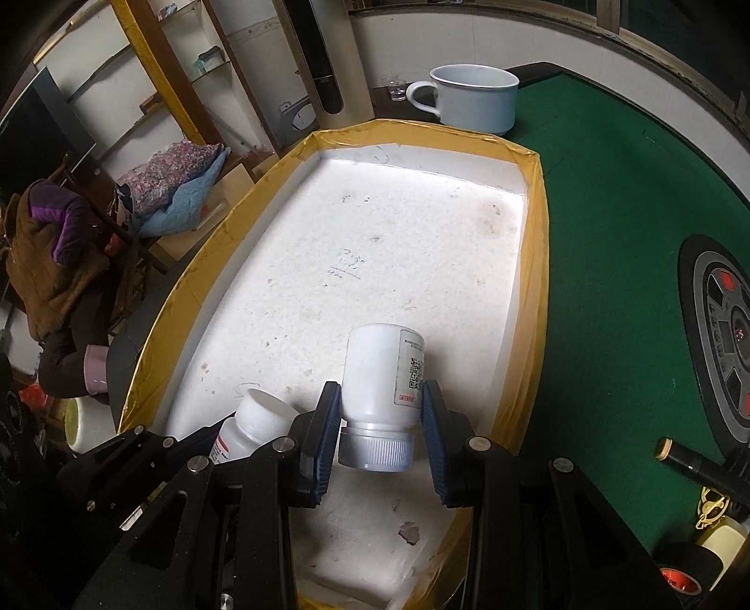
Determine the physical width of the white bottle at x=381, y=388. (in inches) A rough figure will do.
1in
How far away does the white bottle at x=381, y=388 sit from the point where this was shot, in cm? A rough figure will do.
10cm
